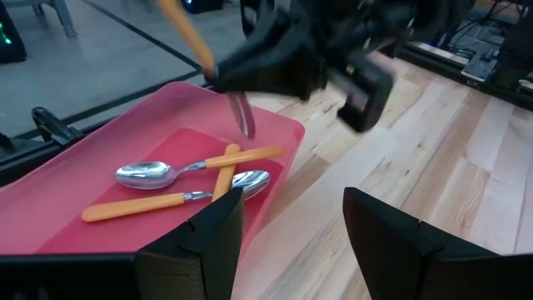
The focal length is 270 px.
range to the red tray near 176,130: 376 mm
sideways alignment to the red tray near 176,130: left by 140 mm
